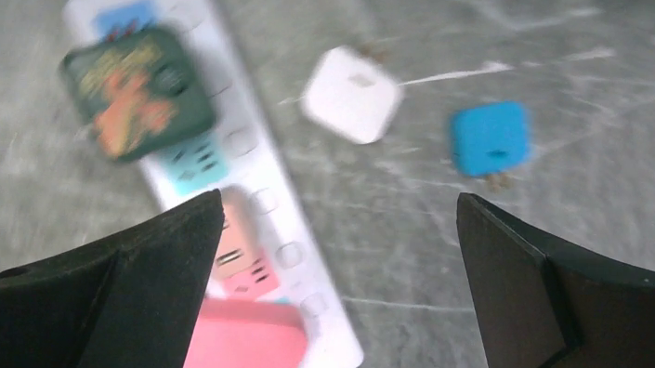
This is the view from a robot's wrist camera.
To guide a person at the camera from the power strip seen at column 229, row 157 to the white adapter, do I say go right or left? right
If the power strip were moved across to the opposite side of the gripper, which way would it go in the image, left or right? right
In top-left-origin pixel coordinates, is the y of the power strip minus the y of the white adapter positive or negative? positive
